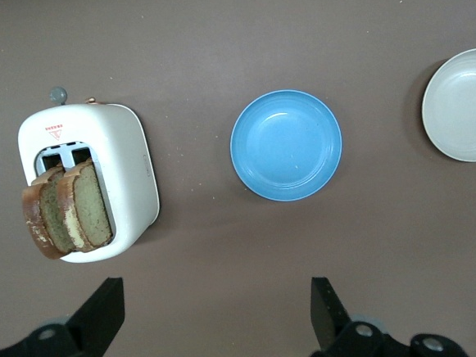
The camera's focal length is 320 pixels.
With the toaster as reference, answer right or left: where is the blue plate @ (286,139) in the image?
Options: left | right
right
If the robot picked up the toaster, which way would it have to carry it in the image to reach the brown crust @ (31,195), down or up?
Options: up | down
down
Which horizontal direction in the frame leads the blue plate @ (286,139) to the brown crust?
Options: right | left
left
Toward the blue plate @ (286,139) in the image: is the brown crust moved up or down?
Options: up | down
up
